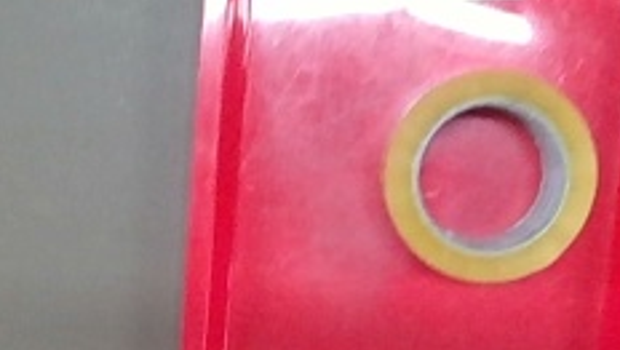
Prompt: Give the horizontal direction the tape located at (x=501, y=257) has to move in to be centred in the image.
Response: left

Prompt: Is the tape located at (x=501, y=257) wider than a width of 0.3m? True or false?
Response: false

